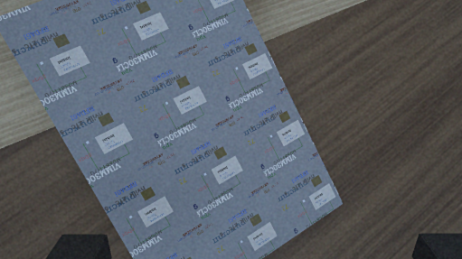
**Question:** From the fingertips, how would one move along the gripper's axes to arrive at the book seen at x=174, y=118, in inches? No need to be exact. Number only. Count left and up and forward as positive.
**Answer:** 2, 0, 4

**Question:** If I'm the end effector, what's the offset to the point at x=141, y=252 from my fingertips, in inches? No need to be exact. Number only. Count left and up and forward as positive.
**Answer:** 3, -3, 3

